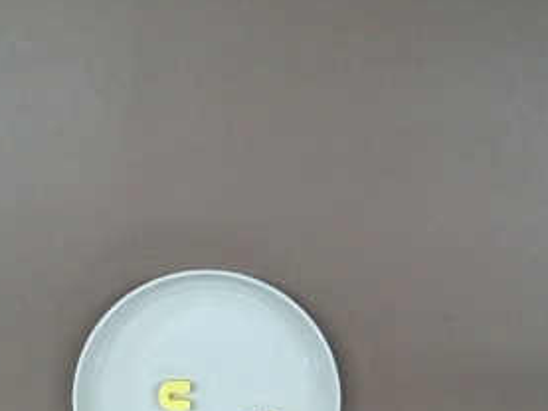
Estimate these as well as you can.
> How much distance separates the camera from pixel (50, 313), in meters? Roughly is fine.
approximately 0.57m
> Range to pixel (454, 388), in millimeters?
approximately 579mm
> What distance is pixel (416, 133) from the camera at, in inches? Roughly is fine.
approximately 23in
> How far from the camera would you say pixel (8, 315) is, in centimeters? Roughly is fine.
approximately 57cm
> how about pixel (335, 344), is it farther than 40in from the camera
no
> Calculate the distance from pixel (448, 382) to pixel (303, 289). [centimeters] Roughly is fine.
approximately 13cm
